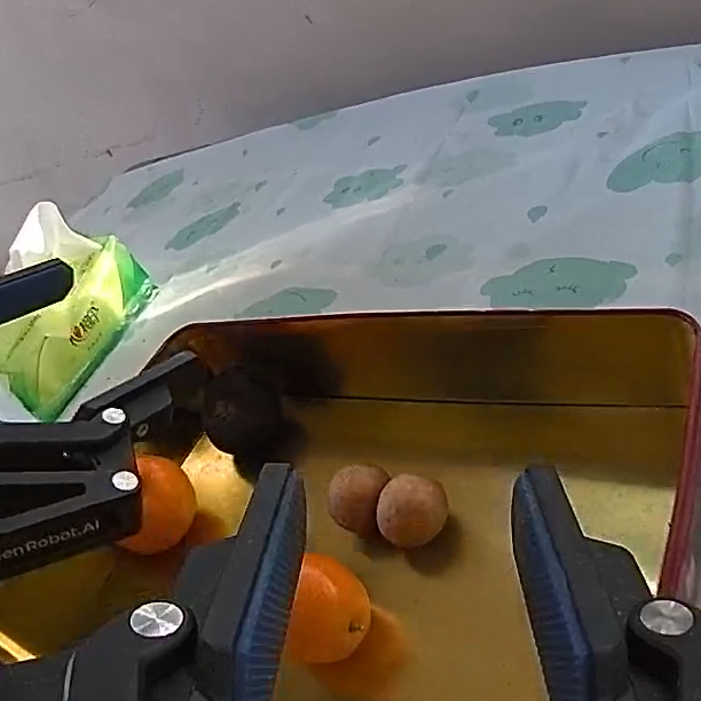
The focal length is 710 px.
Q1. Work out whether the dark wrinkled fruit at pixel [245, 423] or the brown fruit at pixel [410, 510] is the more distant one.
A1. The dark wrinkled fruit

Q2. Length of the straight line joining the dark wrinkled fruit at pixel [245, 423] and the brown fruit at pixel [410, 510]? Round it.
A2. 10 cm

